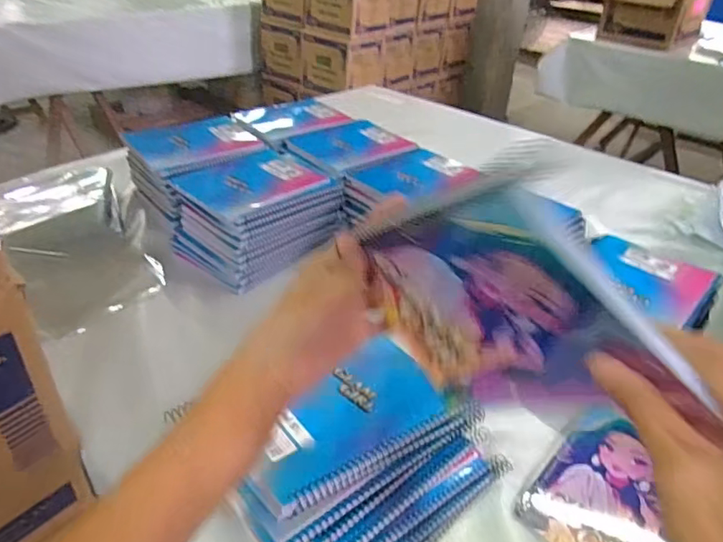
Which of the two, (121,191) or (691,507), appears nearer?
(691,507)

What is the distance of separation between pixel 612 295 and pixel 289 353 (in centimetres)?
20.4

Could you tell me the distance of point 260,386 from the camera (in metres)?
0.343

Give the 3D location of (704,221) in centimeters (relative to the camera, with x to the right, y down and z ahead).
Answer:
(64.4, -9.2, 101.6)

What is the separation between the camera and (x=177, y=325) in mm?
738

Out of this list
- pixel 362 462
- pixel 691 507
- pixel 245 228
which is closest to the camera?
pixel 691 507

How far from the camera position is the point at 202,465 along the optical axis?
32.4cm

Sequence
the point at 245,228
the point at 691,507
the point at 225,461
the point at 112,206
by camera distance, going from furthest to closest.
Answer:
1. the point at 112,206
2. the point at 245,228
3. the point at 225,461
4. the point at 691,507

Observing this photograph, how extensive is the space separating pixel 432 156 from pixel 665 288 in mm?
458

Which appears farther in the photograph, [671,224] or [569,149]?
[569,149]

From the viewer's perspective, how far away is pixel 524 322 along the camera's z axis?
288 millimetres

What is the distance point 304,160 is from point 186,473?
2.215 feet

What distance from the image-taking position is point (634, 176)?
1189 millimetres

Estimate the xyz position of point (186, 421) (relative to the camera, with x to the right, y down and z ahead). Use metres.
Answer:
(-0.108, 0.093, 0.334)

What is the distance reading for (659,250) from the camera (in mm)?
1023

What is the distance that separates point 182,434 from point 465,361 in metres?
0.184

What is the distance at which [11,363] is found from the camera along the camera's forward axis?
453mm

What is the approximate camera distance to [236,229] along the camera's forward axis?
755mm

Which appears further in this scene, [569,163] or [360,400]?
[569,163]

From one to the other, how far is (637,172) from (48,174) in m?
1.221

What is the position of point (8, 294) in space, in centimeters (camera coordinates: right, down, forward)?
(-27.8, 1.8, 42.7)

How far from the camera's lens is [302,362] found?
14.12 inches

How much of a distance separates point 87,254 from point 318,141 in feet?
1.427
